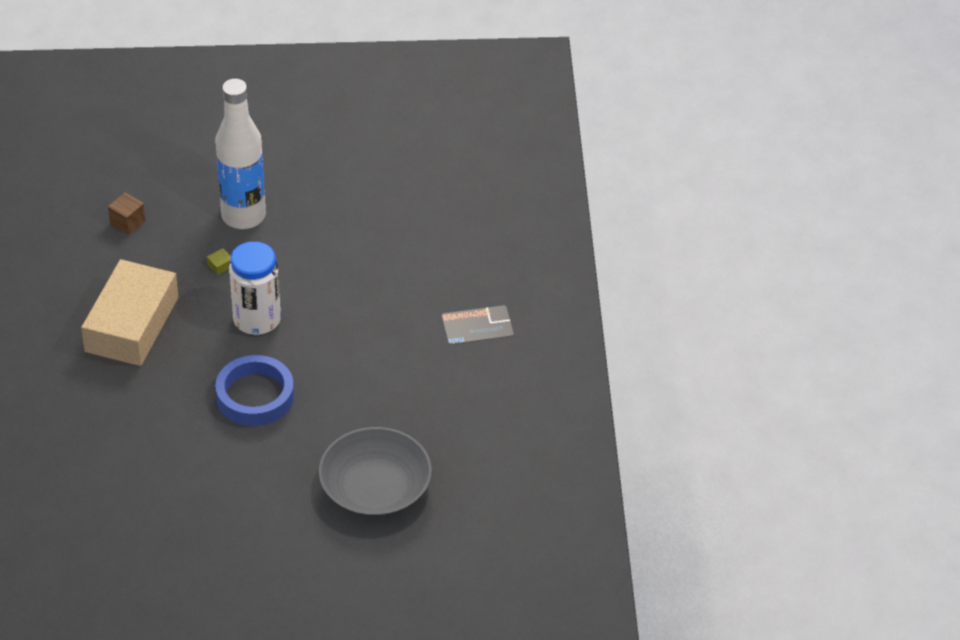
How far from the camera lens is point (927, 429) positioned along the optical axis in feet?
14.60

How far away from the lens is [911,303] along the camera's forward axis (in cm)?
464.4

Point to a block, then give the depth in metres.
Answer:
(126, 213), 3.555 metres

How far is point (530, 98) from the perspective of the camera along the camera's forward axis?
12.366 feet

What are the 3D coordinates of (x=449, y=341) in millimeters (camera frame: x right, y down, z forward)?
(-40, 28, 3452)

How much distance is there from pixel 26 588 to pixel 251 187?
0.66 metres

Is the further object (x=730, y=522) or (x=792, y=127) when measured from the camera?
(x=792, y=127)

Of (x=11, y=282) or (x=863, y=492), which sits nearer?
(x=11, y=282)

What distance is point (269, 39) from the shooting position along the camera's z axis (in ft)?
16.68

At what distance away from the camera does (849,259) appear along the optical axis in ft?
15.47

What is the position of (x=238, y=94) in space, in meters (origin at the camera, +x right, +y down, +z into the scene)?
(-0.311, -0.290, 3.427)

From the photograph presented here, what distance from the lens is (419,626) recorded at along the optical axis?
314.6 centimetres

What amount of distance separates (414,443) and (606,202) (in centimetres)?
157.7

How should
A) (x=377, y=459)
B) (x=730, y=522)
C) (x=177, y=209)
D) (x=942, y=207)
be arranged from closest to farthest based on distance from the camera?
1. (x=377, y=459)
2. (x=177, y=209)
3. (x=730, y=522)
4. (x=942, y=207)

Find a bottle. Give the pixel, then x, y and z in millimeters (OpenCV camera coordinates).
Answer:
(239, 161), at (-316, -208, 3493)

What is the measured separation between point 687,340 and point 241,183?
4.163 feet

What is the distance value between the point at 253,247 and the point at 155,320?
162 mm

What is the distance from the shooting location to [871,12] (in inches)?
203.34

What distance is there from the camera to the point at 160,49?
3.83 meters
